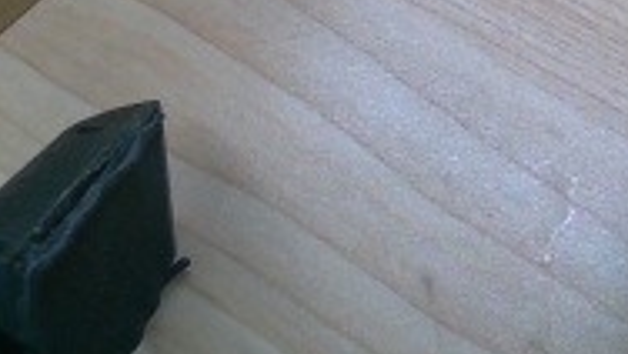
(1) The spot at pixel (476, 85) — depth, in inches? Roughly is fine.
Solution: 4
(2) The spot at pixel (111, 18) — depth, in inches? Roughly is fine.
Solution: 5
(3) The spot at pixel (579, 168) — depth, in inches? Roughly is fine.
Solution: 4
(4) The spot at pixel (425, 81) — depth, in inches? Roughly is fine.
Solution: 4
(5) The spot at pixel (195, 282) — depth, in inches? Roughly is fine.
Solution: 4
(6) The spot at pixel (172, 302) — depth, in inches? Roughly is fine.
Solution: 4
